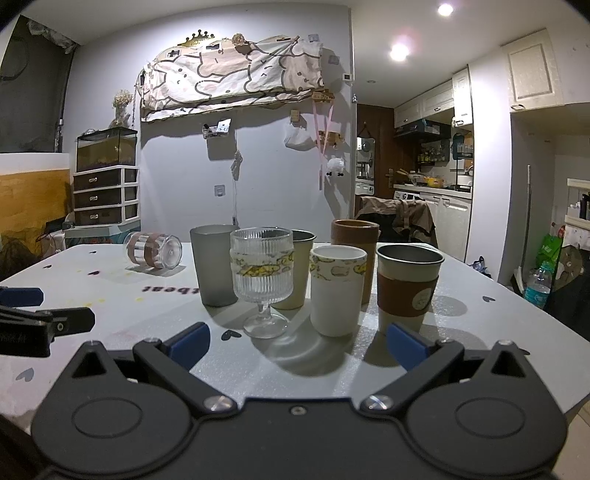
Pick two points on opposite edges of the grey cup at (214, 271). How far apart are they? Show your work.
Actual span ≈ 12.6 cm
Endpoints: (214, 225), (214, 306)
Span in pixels = 306 − 225 = 81 px
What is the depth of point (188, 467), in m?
0.036
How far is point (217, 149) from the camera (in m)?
1.281
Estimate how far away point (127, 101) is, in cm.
107.8
